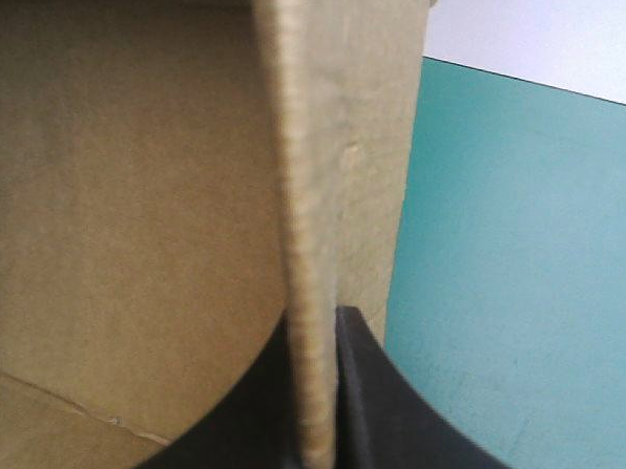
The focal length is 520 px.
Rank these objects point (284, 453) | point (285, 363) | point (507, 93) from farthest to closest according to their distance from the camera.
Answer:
point (507, 93), point (285, 363), point (284, 453)

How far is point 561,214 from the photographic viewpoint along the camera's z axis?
41.5 centimetres

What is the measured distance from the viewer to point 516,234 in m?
0.415

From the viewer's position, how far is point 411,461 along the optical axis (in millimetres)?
66

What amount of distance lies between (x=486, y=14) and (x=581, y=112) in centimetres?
14.5

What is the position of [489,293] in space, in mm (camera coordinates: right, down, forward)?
(135, 45, 398)

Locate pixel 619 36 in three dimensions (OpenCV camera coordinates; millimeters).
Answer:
(283, -184, 475)

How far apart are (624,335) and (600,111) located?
0.197m

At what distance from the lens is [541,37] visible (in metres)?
0.491

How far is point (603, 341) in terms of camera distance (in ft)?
1.215

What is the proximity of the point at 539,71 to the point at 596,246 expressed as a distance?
177 mm

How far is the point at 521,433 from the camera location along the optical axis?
0.354 m

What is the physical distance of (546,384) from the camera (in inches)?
14.35

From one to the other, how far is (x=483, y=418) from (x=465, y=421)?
0.040ft

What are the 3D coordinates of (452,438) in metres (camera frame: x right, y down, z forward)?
(0.019, 0.027, 0.072)

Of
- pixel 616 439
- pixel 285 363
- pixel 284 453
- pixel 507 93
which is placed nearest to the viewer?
pixel 284 453

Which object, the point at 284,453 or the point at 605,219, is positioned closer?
the point at 284,453

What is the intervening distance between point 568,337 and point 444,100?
0.234 metres

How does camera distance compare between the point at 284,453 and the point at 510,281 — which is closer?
the point at 284,453

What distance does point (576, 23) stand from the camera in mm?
490

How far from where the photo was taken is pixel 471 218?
42.8cm

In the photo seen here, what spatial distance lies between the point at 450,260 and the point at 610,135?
17.8cm

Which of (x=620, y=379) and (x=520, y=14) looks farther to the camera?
(x=520, y=14)
